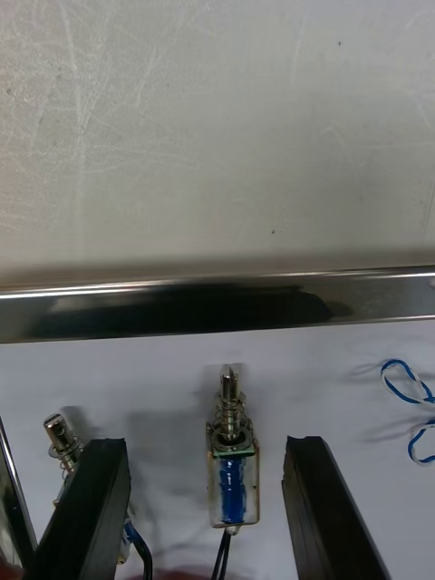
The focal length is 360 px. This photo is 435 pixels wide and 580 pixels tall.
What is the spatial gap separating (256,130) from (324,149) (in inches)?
0.75

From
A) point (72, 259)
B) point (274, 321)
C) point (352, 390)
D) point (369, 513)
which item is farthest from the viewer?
point (369, 513)

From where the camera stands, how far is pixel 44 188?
0.090 m

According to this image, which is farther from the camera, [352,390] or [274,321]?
[352,390]

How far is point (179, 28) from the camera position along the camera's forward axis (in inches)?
3.18

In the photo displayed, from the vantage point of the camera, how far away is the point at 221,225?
0.318 ft

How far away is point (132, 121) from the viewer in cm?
8.7

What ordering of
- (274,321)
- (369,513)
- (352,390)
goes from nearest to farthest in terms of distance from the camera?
(274,321) < (352,390) < (369,513)

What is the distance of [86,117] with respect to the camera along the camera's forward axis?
0.085 metres

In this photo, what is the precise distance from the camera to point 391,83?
0.290ft

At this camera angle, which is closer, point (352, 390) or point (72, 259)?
point (72, 259)

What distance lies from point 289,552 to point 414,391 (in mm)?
85

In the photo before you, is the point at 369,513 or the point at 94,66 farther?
the point at 369,513

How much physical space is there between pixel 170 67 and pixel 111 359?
0.079 m

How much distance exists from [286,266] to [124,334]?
52mm

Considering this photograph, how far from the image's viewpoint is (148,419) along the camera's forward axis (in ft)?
0.374

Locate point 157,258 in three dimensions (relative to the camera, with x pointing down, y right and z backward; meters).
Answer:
(-0.006, -0.014, -0.099)

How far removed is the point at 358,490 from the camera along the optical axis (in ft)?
0.440

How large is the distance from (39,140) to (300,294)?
7.2cm

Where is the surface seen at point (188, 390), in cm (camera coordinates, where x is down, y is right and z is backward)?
(3.4, -0.6, -11.2)

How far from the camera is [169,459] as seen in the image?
120 millimetres

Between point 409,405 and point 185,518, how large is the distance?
0.091 m

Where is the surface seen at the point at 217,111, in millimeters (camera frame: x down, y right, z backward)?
(-42, 2, -87)
